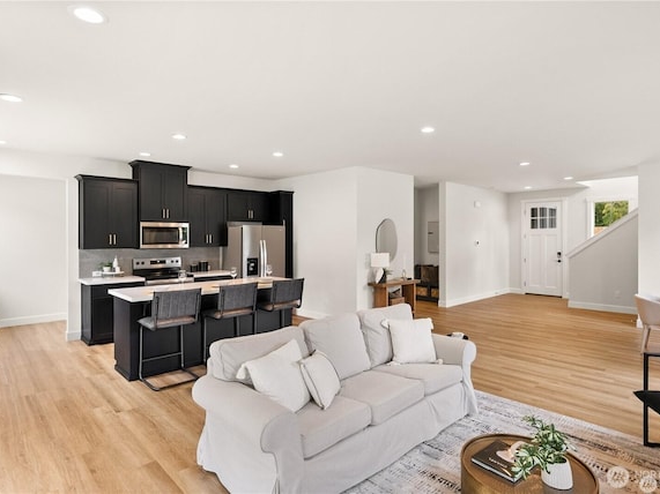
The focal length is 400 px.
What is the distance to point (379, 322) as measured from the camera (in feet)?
11.1

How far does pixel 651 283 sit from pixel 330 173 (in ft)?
18.2

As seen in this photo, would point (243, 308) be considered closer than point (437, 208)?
Yes

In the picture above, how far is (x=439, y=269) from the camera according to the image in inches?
335

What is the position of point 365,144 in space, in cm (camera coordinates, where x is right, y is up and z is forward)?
(46, 130, 500)

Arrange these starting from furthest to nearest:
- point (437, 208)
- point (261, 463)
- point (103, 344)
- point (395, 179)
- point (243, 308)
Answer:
point (437, 208) → point (395, 179) → point (103, 344) → point (243, 308) → point (261, 463)

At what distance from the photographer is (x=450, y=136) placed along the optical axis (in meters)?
4.57

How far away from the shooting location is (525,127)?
4163 mm

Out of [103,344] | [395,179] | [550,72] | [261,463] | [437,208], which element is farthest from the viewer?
[437,208]

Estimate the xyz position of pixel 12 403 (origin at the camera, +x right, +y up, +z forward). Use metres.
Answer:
(-2.87, -1.42, 3.69)

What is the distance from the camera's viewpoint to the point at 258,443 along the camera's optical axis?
1.94 meters

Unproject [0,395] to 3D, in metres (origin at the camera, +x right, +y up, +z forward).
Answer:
(-3.12, -1.41, 3.87)

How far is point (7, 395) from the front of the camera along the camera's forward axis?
3.87 m

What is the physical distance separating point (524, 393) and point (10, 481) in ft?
13.1

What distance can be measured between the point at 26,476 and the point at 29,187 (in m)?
6.16

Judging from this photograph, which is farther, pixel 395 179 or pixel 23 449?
pixel 395 179

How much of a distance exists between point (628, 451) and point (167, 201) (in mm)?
6469

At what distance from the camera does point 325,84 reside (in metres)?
3.05

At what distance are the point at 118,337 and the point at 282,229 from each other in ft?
11.5

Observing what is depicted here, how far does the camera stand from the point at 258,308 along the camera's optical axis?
4963mm

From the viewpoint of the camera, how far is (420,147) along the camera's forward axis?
5.11 meters

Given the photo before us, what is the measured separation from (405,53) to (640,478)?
10.0 feet

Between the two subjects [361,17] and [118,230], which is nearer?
[361,17]
